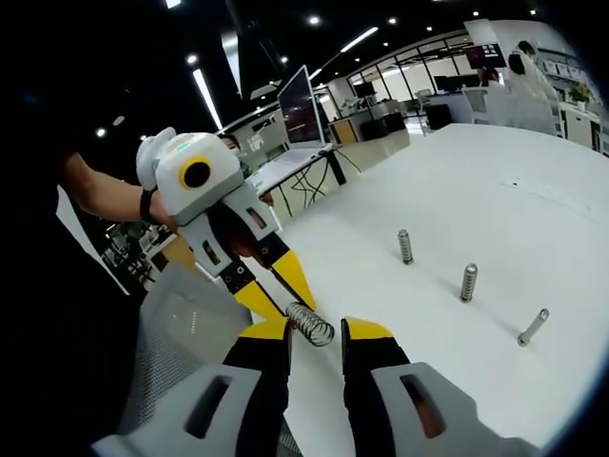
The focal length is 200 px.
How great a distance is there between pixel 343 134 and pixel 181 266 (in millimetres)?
5444

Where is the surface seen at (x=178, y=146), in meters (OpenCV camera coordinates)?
(-0.104, -0.066, 0.119)

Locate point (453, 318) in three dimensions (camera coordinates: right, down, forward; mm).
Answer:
(161, 99, 176)

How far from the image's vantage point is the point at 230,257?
15.2 centimetres

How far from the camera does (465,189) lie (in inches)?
13.43

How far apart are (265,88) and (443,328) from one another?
6.148 metres

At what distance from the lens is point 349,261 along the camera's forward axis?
0.344 metres

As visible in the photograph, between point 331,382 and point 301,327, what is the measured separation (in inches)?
4.99

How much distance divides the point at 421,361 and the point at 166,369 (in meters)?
0.303

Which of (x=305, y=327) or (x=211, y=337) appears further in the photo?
(x=211, y=337)

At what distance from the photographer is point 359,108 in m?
4.663

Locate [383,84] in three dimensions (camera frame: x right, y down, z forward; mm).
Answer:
(2048, -4379, 4512)

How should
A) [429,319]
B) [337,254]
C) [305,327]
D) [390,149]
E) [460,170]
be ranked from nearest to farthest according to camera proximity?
[305,327] → [429,319] → [337,254] → [460,170] → [390,149]

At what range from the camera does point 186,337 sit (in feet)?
0.778

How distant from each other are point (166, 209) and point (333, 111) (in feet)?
20.951

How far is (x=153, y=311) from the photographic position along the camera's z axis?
0.680ft

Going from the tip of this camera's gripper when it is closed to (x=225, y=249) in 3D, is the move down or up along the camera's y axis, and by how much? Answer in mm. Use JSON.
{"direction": "up", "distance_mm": 48}

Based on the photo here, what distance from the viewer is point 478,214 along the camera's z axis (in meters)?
0.272

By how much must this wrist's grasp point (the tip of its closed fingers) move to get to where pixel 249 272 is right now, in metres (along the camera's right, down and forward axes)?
(-0.052, -0.031, 0.020)

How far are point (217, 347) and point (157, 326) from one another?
11.0 centimetres

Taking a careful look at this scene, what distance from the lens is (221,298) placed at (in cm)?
34.6

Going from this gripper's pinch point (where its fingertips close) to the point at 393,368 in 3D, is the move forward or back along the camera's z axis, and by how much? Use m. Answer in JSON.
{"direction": "back", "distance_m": 0.069}

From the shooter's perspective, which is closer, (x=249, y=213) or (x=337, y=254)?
(x=249, y=213)

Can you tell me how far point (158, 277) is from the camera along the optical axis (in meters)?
0.249

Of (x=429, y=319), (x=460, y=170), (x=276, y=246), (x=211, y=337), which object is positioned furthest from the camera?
(x=460, y=170)

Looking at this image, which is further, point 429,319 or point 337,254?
point 337,254

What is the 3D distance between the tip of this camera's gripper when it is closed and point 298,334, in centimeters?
16.1
